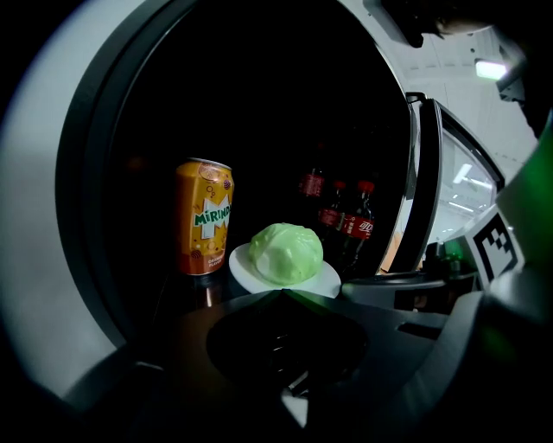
(1) Depth to the spot at pixel x=186, y=225, please. Use a full sentence.
Solution: The spot at pixel x=186, y=225 appears at a camera distance of 3.3 in.
(2) Does the camera see the spot at pixel x=196, y=182 at a greater distance than the spot at pixel x=321, y=179? (yes/no)
Solution: no
(3) In the actual world, the spot at pixel x=186, y=225 is how far from the spot at pixel x=321, y=179? Use a full sentence.
Solution: A straight line from the spot at pixel x=186, y=225 to the spot at pixel x=321, y=179 would be 7.5 in long.
